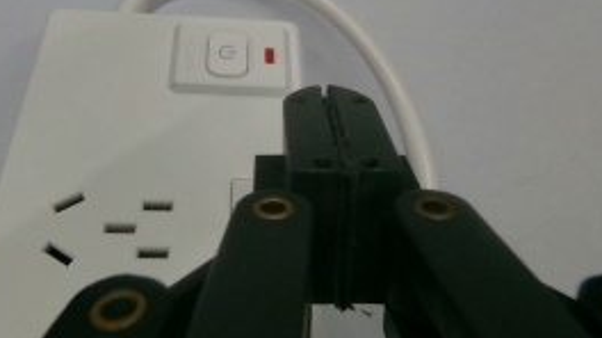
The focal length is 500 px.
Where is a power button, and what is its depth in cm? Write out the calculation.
Position in the image: (229, 46)
Endpoints: (208, 54), (247, 54)
Apparent span = 247 - 208 = 39 px
Physical span ~ 1.3 cm
Depth = focal length * physical span / apparent span = 500 * 1.3 / 39 = 16.7 cm
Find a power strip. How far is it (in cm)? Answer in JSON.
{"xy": [151, 119], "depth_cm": 14.8}
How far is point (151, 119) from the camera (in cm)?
14.8
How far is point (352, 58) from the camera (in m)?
0.202
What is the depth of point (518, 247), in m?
0.165
